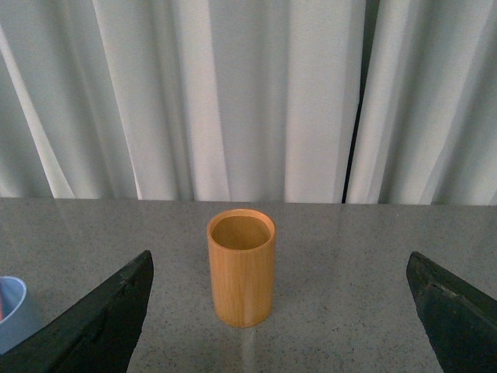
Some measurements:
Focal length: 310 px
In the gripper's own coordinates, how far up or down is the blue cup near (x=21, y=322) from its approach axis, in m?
0.192 m down
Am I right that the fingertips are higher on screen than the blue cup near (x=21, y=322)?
yes
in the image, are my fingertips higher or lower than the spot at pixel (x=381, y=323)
higher
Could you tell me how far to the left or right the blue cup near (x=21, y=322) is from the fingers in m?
0.231 m to the left
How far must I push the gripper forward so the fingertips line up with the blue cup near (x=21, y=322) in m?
0.118 m
